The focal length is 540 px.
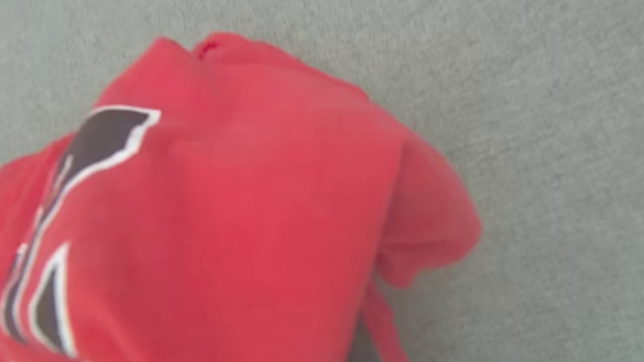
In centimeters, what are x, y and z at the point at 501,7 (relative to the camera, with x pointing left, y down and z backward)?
(-7.0, -6.8, -21.6)

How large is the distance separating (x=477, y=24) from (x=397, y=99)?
0.140 feet

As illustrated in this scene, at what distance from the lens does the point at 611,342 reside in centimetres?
17.9

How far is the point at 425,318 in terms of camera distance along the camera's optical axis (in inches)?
7.73

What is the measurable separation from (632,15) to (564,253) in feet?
0.300

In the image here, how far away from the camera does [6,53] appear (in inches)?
11.83

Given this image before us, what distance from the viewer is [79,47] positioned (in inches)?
11.03

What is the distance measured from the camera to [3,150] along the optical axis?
280 mm

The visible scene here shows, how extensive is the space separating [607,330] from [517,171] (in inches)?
2.42

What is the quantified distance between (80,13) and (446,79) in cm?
19.9

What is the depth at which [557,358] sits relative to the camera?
18.2 centimetres

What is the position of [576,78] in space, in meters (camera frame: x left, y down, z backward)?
(-0.092, -0.037, -0.201)

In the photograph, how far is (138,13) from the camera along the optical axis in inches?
10.77

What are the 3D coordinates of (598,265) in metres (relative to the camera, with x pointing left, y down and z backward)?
(-0.093, 0.029, -0.185)

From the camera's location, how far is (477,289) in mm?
194

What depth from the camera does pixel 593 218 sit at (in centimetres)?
18.8

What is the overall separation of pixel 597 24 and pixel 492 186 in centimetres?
7.2
